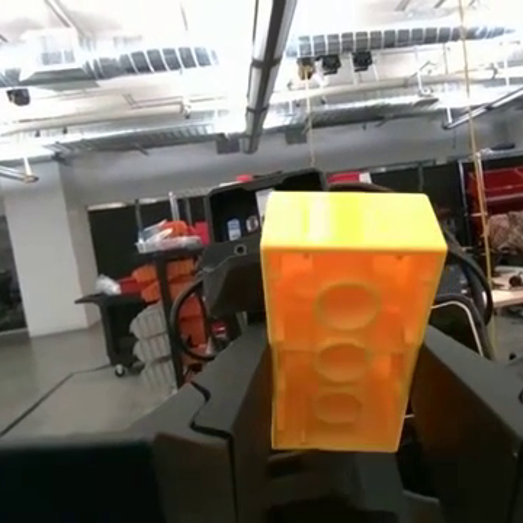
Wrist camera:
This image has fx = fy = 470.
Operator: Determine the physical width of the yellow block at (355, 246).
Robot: approximately 0.031 metres
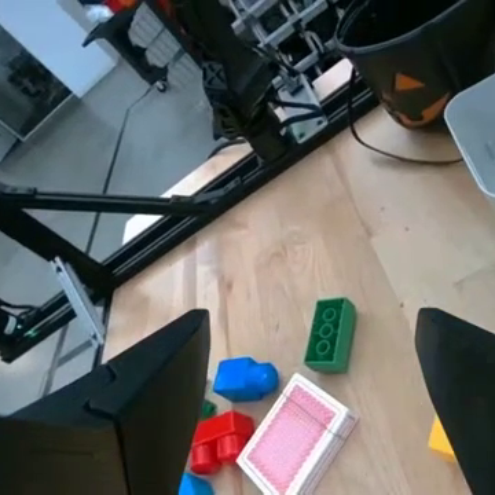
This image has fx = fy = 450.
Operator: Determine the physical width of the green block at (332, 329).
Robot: approximately 0.038 metres
